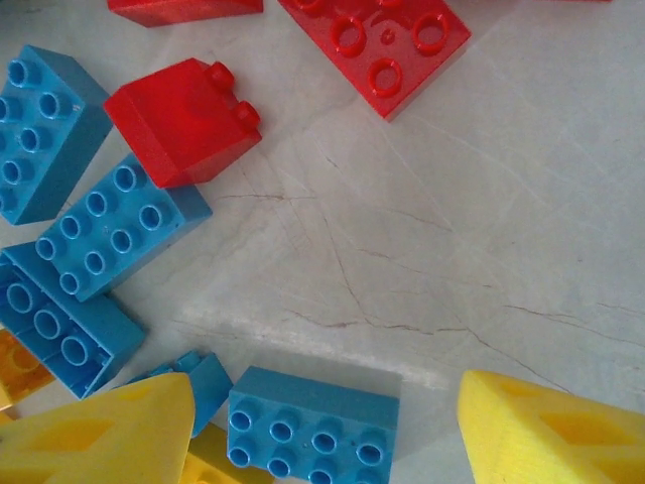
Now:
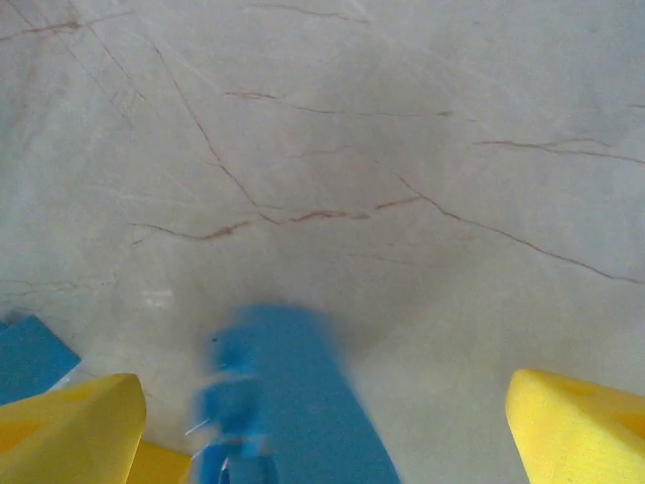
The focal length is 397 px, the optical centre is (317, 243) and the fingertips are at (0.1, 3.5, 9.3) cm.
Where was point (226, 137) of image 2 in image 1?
[355, 273]
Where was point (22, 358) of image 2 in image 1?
[209, 383]
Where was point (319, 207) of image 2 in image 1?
[403, 322]
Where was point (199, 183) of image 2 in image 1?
[331, 294]
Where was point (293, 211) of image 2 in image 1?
[387, 321]
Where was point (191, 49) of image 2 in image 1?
[345, 223]
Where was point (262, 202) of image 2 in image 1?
[368, 312]
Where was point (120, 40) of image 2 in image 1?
[305, 210]
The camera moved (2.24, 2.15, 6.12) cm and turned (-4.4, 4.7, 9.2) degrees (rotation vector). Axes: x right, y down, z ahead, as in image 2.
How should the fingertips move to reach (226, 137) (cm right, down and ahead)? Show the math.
In image 1: (355, 273)
Lens distortion: small
Corrected for the turn = (355, 273) rotated by (4.4, -4.7, -9.2) degrees = (324, 239)
Parallax in y = 239 - 137 = 102 px
Pixels from centre = 239 - 243 = -4 px
Depth = (focal length × move down - pixels from centre × move ahead) / parallax = (397 × 2.15 - (-4) × 6.12) / 102 = (853.55 - (-24.48)) / 102 = 878.03 / 102 = 8.6 cm
Right of the camera = (x - centre x) × depth / focal length = (226 - 317) × 8.6 / 397 = -2.0 cm
Down from the camera = (y - centre y) × depth / focal length = (137 - 243) × 8.6 / 397 = -2.3 cm
From the fingertips = (right, down, depth) - fingertips = (-2.0, -2.3, 8.6) - (0.1, 3.5, 9.3) = (-2.1, -5.8, -0.7) cm
Between the fingers? no
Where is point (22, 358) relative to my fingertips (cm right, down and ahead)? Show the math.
In image 1: (209, 383)
Lens distortion: small
Corrected for the turn = (209, 383) rotated by (4.4, -4.7, -9.2) degrees = (198, 370)
Parallax in x = 198 - 22 = 176 px
Pixels from centre = 198 - 317 = -119 px
Depth = (focal length × move right - pixels from centre × move ahead) / parallax = (397 × 2.24 - (-119) × 6.12) / 176 = (889.28 - (-728.28)) / 176 = 1617.56 / 176 = 9.2 cm
Right of the camera = (x - centre x) × depth / focal length = (22 - 317) × 9.2 / 397 = -6.8 cm
Down from the camera = (y - centre y) × depth / focal length = (358 - 243) × 9.2 / 397 = 2.7 cm
From the fingertips = (right, down, depth) - fingertips = (-6.8, 2.7, 9.2) - (0.1, 3.5, 9.3) = (-6.9, -0.8, -0.1) cm
Between the fingers? no
